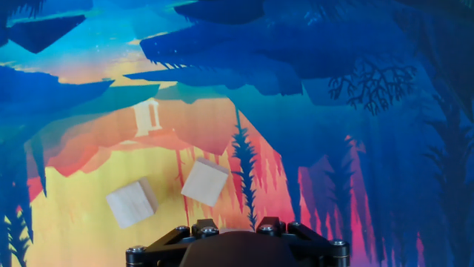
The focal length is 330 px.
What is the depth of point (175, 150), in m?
0.301
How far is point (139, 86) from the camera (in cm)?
29.6
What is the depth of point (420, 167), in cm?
31.1
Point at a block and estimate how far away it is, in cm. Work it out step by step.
Position in the image: (132, 200)
Opposite edges: (125, 186), (141, 220)
Apparent span = √((141 - 125)² + (220 - 186)²) = 38 px
Actual span ≈ 3.1 cm
Depth = focal length × actual span / apparent span = 330 × 3.1 / 38 = 26.9 cm
